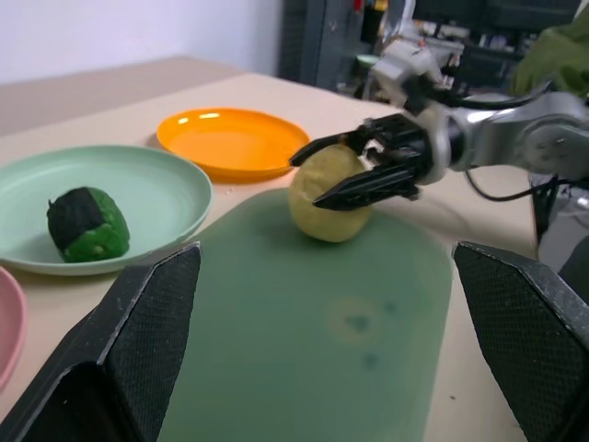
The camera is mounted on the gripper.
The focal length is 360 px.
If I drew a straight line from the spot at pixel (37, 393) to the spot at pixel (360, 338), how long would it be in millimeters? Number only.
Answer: 215
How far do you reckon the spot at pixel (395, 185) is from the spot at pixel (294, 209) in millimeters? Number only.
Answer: 84
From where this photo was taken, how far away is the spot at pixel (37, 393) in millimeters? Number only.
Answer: 53
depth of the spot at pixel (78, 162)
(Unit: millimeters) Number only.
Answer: 368
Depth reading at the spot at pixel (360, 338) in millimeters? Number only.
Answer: 244
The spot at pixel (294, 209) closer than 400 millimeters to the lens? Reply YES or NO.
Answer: YES
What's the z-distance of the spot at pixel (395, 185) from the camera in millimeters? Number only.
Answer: 287
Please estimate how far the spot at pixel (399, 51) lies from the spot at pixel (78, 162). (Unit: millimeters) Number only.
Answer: 329
